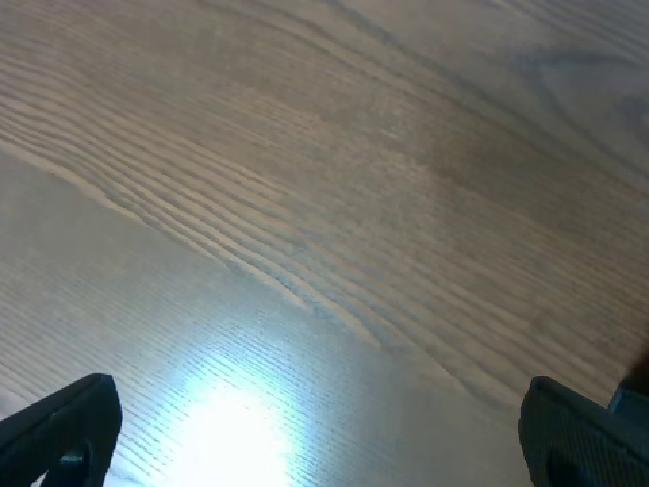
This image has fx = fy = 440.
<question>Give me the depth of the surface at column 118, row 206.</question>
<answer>About 37.3cm</answer>
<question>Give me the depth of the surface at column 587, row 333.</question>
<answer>About 32.9cm</answer>
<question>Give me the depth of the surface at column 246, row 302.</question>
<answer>About 35.5cm</answer>
